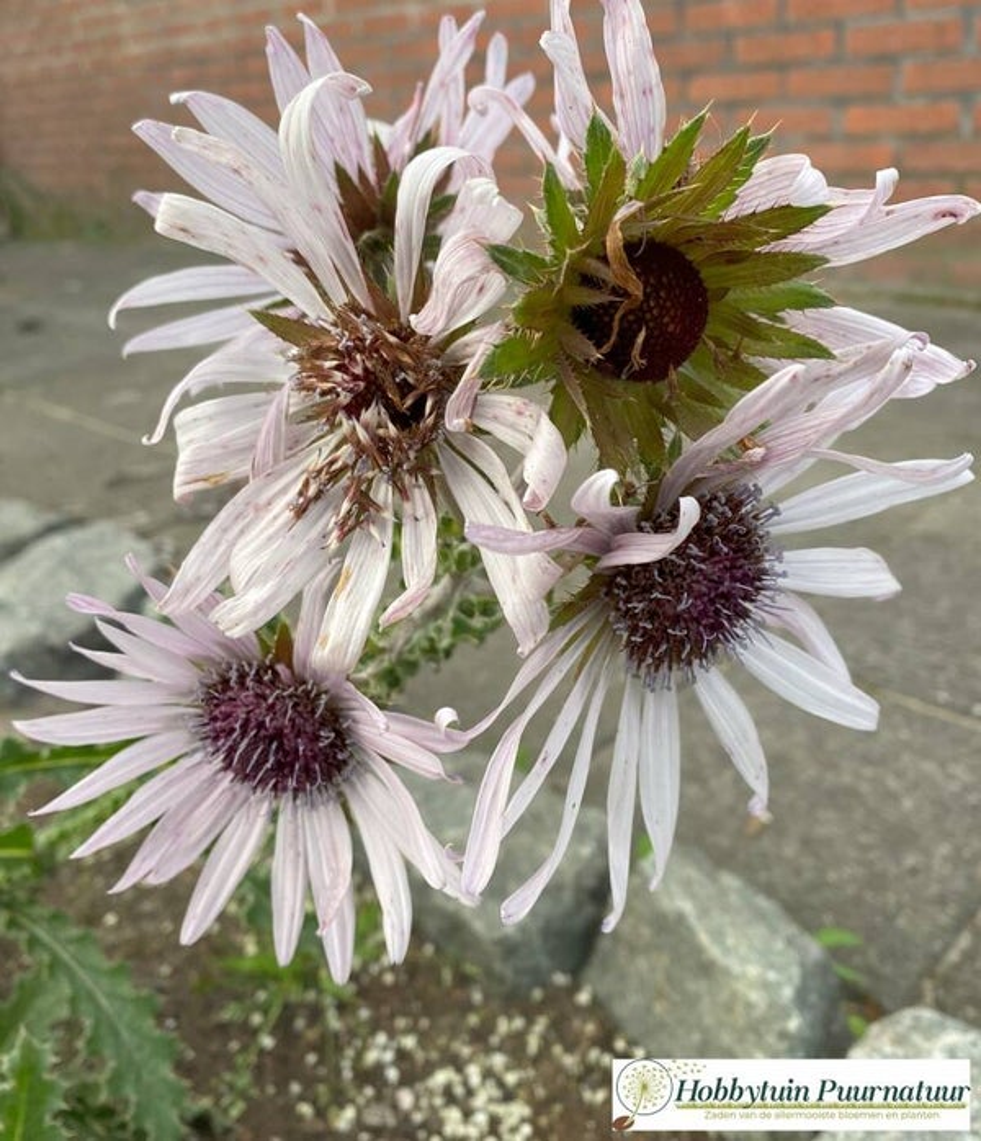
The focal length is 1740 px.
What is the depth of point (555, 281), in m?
0.810
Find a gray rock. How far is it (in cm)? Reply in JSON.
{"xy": [715, 970], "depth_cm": 143.6}
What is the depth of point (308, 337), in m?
0.896
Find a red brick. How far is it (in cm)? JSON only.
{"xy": [903, 118], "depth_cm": 276.4}
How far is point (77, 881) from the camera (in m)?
1.728
